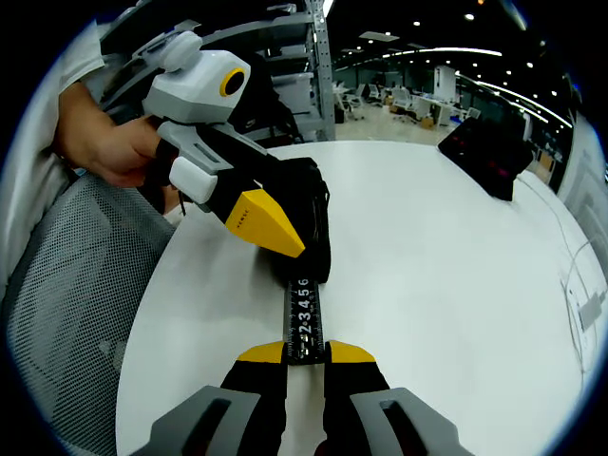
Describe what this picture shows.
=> A gripper with yellow tips reaches over a white table towards a black strip with white numbers sticking out of a black item, while a person holds a second grey, black and yellow device nearby in an office-like room.
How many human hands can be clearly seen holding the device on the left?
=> One hand can be clearly seen.
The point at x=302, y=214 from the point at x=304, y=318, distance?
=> 7.1 centimeters
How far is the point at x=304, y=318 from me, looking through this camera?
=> 12.3 centimeters
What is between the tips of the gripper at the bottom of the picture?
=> The end of a black strip with white numbers
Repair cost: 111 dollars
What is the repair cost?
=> 111 dollars
